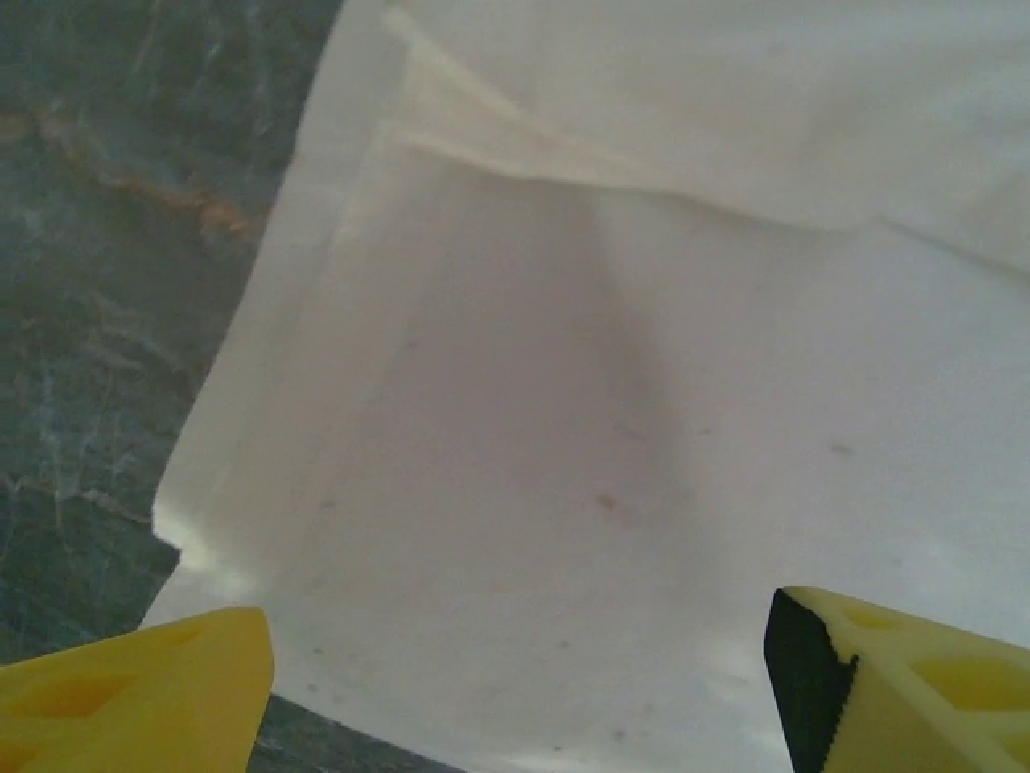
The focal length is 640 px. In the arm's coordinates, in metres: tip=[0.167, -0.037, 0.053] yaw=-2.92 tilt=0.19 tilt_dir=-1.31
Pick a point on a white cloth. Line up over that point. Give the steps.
White cloth: at (628, 334)
Going straight down, the gripper lands at: (518, 494)
Gap right in the picture ≈ 0.022 m
Gap up in the picture ≈ 0.035 m
Picture right, in the arm's axes = (cos(yaw), sin(yaw)) = (cos(-2.92), sin(-2.92)) = (-0.976, -0.220)
Picture up, in the arm's axes = (-sin(yaw), cos(yaw)) = (0.220, -0.976)
Move = gap right × picture right + gap up × picture up = 0.022 × (-0.976, -0.220) + 0.035 × (0.220, -0.976) = (-0.014, -0.039) m
Goal = tip + move = (0.167, -0.037) + (-0.014, -0.039) = (0.153, -0.076) m
Length of the move = √((-0.014)² + (-0.039)²) = 0.041 m
Lined up to begin with (within 0.02 m)? 0.041 ≥ 0.02, so no
